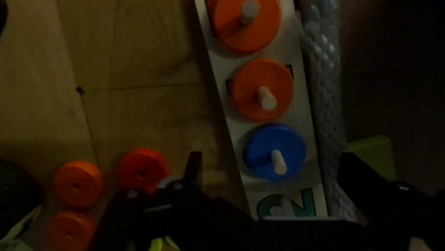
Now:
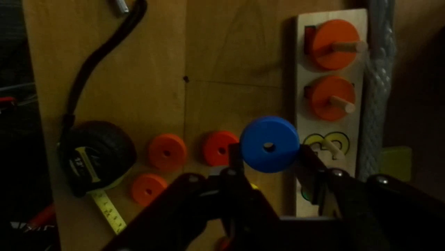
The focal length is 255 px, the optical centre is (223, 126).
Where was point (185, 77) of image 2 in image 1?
[78, 88]
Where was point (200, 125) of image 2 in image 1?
[113, 146]
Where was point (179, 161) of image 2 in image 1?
[94, 194]
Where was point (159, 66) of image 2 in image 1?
[43, 80]
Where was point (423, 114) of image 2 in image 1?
[399, 91]
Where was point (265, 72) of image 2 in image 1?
[175, 67]
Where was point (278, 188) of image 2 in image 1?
hidden
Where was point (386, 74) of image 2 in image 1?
[329, 43]
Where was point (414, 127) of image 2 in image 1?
[390, 111]
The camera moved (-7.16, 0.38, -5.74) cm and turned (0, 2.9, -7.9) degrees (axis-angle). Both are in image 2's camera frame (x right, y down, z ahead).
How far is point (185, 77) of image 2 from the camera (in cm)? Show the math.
Match in image 1: (78, 88)
Lens distortion: small
Without the rotation = (78, 88) rotated by (0, -2.9, 7.9) degrees = (67, 66)
Shift in x = 67 - 185 = -118 px
Pixels from centre = 67 - 223 = -156 px
Depth = (focal length · move right - pixels from centre · move ahead) / shift = (255 · (-7.16) - (-156) · (-5.74)) / (-118) = (-1825.8 - 895.44) / (-118) = -2721.24 / (-118) = 23.1 cm
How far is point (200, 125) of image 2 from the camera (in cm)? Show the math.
Match in image 1: (113, 146)
Lens distortion: small
Without the rotation = (113, 146) rotated by (0, -2.9, 7.9) degrees = (96, 130)
Shift in x = 96 - 200 = -104 px
Pixels from centre = 96 - 223 = -127 px
Depth = (focal length · move right - pixels from centre · move ahead) / shift = (255 · (-7.16) - (-127) · (-5.74)) / (-104) = (-1825.8 - 728.98) / (-104) = -2554.78 / (-104) = 24.6 cm
